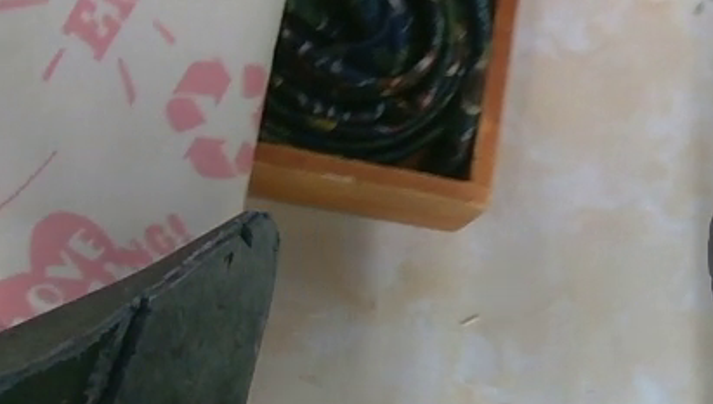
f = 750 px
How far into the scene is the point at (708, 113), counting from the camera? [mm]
281 millimetres.
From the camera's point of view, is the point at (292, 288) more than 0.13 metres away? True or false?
True.
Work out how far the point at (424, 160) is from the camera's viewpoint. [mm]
233 millimetres.
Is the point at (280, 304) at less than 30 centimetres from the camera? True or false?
True.
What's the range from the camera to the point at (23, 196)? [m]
0.184 metres.
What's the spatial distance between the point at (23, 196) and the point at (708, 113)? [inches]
9.4 inches.
